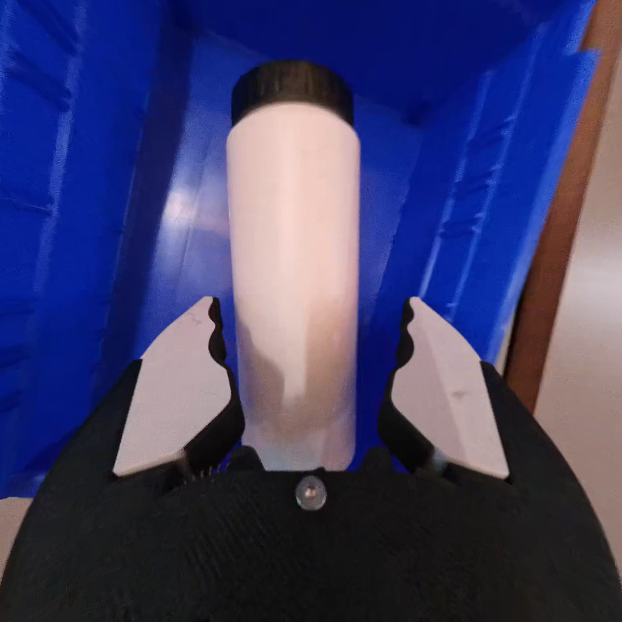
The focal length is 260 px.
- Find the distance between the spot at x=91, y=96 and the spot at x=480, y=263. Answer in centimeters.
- Best guess: 20.1 cm.
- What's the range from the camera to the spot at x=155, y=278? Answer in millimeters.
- Roughly 177 mm from the viewpoint.
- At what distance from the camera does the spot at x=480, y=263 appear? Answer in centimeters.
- The camera is 12.6 cm from the spot at x=480, y=263.
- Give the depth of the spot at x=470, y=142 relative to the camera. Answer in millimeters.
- Somewhere near 148 mm.
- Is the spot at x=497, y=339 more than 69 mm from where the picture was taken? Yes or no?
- yes
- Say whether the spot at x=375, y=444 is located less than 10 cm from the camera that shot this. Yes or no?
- no
